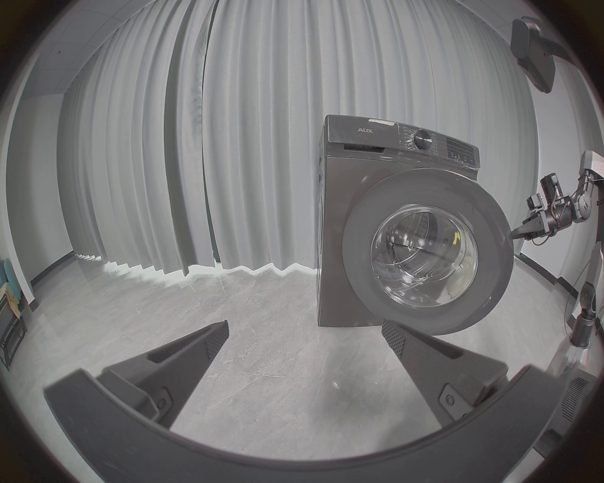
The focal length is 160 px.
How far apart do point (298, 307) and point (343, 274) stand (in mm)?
402

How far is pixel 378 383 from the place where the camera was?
0.453 m

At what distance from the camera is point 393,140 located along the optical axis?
385mm

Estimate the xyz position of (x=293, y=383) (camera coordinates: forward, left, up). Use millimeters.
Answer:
(483, 25, -525)

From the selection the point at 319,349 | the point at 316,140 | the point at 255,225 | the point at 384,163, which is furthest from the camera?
the point at 255,225

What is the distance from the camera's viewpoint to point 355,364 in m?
0.541

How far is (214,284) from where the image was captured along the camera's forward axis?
1.023m

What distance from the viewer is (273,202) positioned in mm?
994

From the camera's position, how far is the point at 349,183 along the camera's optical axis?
0.455 meters

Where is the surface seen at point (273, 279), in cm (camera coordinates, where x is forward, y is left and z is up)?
(108.8, 18.1, -26.5)

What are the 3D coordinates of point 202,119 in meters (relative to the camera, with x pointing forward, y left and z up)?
(0.749, 0.585, 0.726)

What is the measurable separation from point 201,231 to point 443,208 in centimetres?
132.4

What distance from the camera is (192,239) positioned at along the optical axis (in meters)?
1.045

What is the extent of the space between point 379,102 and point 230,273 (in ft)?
4.918

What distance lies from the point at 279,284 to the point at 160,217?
35.53 inches

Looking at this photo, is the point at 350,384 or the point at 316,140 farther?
the point at 316,140

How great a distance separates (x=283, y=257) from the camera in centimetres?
112.9

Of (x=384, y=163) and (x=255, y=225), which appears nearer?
(x=384, y=163)

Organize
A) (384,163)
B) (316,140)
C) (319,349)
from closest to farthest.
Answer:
(384,163)
(319,349)
(316,140)

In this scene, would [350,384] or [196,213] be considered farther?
[196,213]

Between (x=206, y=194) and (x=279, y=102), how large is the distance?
72.0 centimetres

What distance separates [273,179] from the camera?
3.073ft

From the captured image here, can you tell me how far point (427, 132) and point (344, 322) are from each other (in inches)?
31.79
